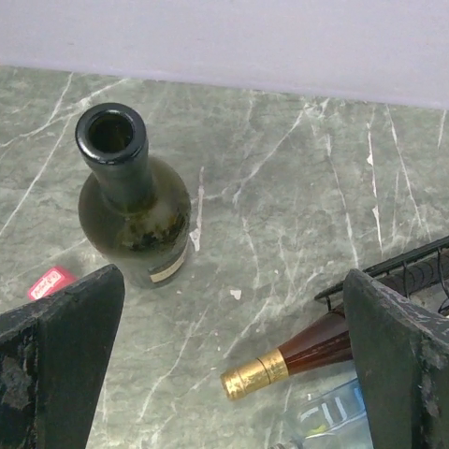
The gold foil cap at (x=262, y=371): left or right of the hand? Right.
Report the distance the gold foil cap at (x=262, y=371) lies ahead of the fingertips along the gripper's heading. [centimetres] 5.5 centimetres.
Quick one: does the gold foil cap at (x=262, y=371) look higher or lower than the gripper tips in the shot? Lower.
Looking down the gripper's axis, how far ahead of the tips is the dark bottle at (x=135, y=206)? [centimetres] 7.6 centimetres.
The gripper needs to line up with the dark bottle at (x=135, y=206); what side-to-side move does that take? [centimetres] Left: 6.1 centimetres.
